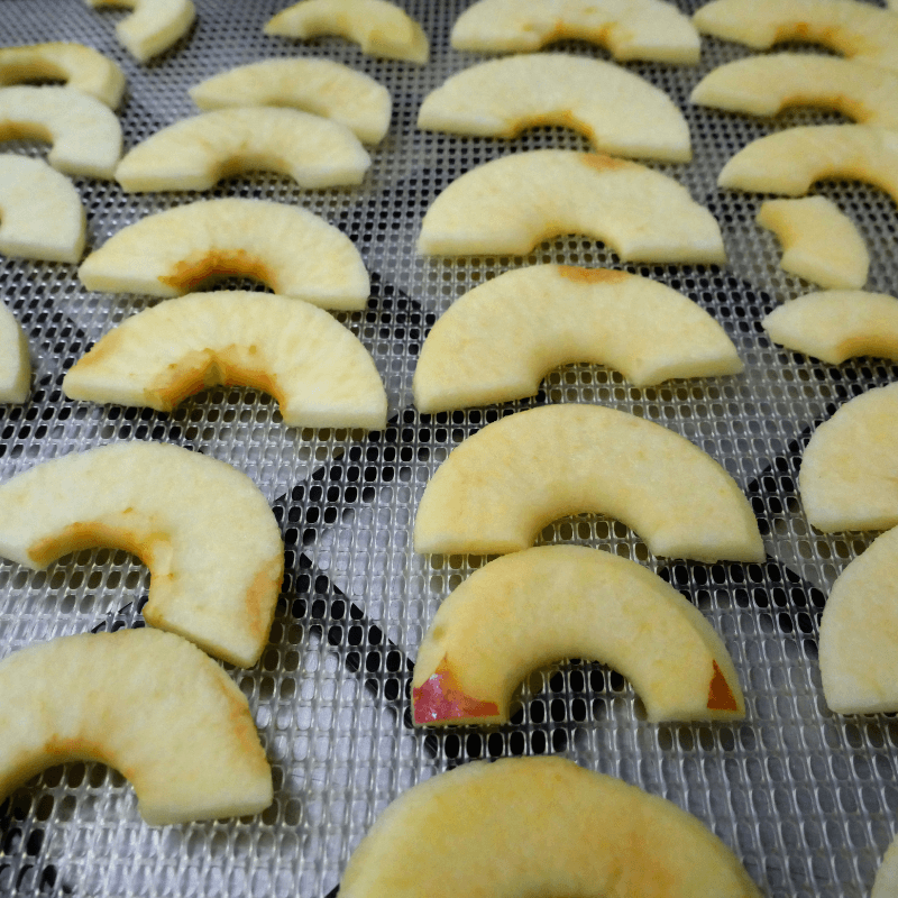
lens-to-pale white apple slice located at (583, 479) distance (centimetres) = 25.4
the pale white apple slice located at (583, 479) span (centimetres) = 6.3
